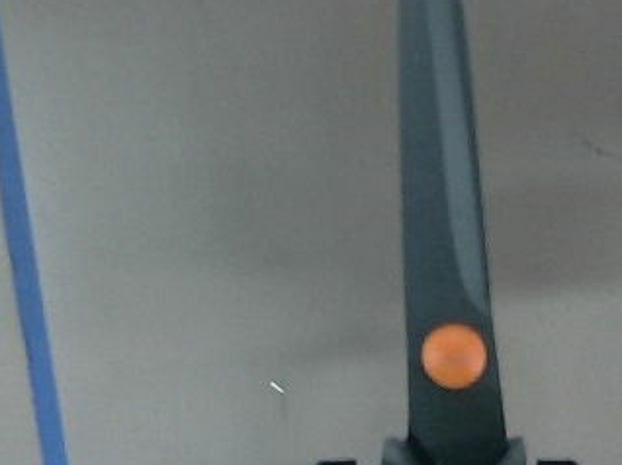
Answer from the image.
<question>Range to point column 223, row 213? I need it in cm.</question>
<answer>approximately 29.1 centimetres</answer>
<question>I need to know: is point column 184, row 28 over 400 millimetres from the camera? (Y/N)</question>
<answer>N</answer>
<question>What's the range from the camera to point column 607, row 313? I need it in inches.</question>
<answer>approximately 10.5 inches</answer>
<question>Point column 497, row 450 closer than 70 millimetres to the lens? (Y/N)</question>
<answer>N</answer>
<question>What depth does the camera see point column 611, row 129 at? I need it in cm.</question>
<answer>approximately 25.4 centimetres</answer>
